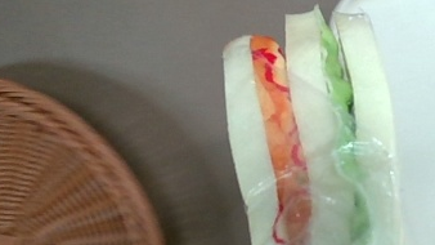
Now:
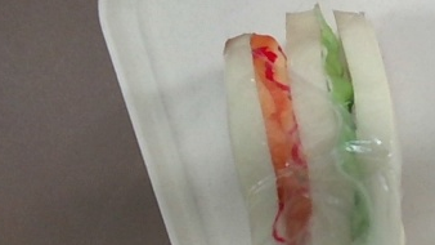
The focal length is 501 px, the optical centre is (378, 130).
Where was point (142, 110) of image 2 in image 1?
hidden
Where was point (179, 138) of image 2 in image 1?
hidden
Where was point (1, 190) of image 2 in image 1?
hidden
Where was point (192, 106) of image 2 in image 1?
hidden
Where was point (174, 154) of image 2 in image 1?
hidden
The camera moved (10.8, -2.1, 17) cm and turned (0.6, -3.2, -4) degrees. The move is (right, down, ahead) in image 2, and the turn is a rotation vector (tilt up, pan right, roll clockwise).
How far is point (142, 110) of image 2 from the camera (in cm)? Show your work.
Same point in image 1: hidden, so can't triangulate
Estimated depth ≈ 21.8 cm
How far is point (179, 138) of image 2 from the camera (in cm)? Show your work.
Same point in image 1: hidden, so can't triangulate
Estimated depth ≈ 22.4 cm
